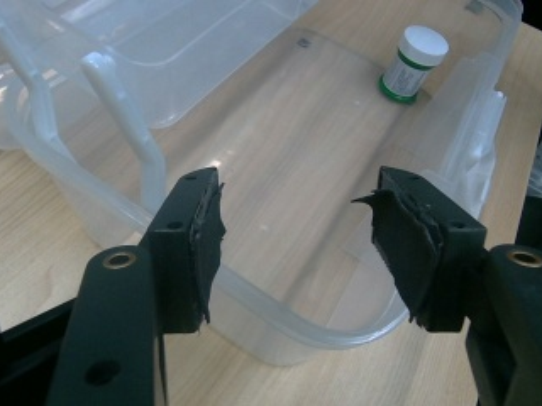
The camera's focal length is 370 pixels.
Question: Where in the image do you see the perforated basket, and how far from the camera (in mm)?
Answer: No perforated basket in view, so I can't say.

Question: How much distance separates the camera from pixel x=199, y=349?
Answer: Approximately 210 mm.

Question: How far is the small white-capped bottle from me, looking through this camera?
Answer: It's roughly 314 mm from the lens.

